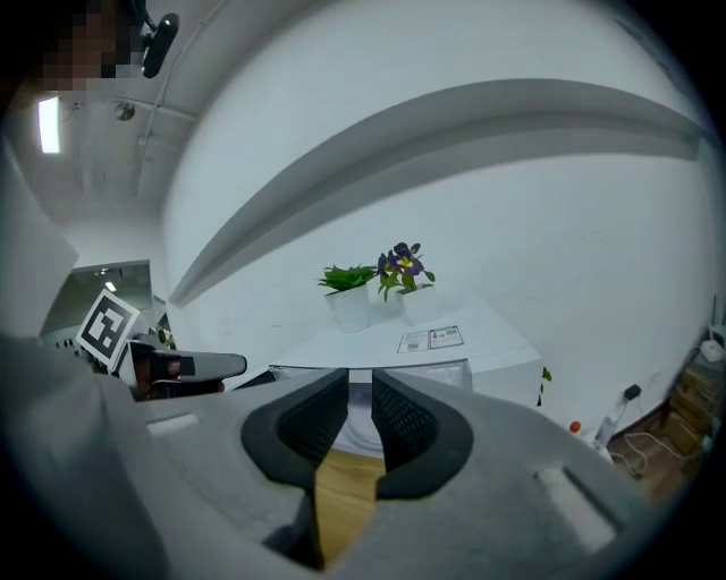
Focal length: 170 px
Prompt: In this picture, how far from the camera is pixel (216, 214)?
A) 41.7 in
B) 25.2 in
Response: B

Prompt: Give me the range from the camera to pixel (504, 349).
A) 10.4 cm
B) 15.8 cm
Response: B

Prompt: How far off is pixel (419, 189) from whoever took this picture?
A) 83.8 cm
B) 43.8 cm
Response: B

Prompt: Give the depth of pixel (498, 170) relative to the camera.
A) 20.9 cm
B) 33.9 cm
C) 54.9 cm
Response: B

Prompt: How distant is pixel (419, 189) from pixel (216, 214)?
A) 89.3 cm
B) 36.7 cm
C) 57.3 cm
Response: A

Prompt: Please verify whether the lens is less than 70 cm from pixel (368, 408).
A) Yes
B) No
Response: A

